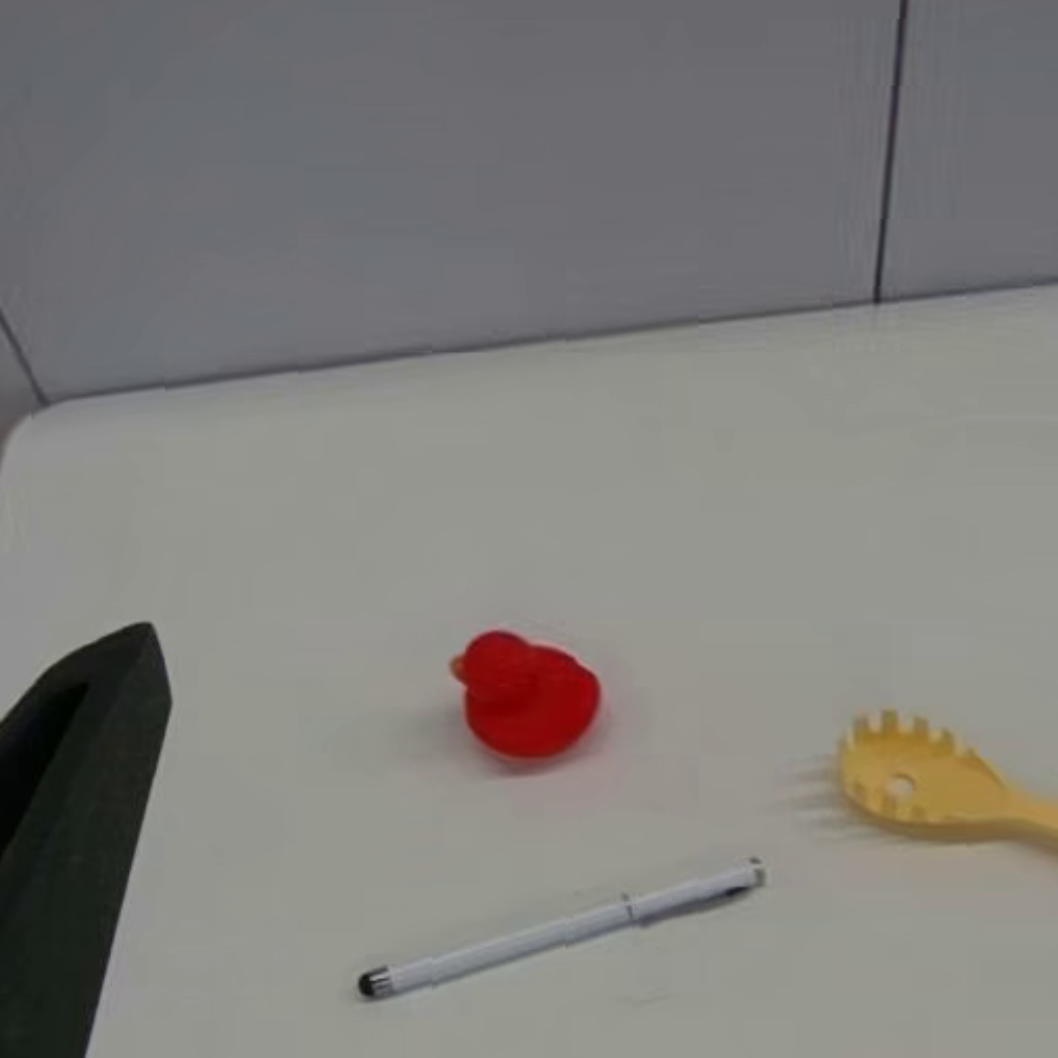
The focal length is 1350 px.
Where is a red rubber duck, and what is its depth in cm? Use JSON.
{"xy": [533, 695], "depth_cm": 48.2}
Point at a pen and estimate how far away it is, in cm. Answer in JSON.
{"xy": [635, 908], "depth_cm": 45.0}
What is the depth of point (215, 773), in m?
0.51
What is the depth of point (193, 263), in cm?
59.4
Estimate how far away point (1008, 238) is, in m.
0.62
